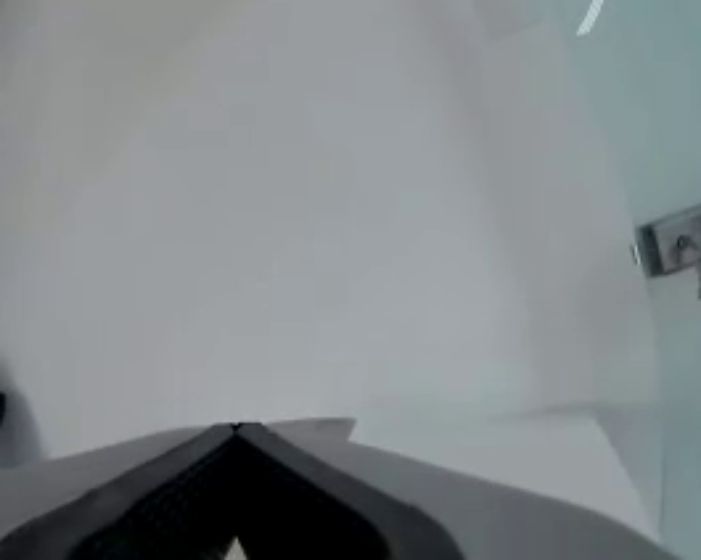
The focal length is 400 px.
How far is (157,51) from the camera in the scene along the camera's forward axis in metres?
0.816

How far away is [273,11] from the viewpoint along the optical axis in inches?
28.77

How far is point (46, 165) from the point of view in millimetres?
970

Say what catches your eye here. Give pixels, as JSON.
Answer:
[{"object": "glass door", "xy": [654, 38]}]

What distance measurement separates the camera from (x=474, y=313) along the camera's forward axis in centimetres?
71.3

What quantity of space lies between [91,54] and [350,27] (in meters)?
0.784

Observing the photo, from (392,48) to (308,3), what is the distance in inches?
8.36

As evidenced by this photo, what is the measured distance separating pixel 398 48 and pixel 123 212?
76.0cm

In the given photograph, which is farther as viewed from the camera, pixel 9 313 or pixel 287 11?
pixel 9 313

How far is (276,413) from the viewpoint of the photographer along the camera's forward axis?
0.838 meters

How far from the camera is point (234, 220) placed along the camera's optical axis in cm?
81.6

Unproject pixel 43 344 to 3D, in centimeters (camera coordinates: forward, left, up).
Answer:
(105.3, 97.8, -24.4)

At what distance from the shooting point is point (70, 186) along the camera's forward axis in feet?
3.101

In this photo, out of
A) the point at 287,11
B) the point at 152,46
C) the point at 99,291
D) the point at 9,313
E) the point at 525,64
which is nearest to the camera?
the point at 525,64

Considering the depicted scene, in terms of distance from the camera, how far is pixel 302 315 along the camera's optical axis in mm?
798

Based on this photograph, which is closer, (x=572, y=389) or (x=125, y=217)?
(x=572, y=389)

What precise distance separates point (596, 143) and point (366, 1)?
0.487 meters

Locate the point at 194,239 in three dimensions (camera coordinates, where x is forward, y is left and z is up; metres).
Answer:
(0.847, 0.348, 0.089)
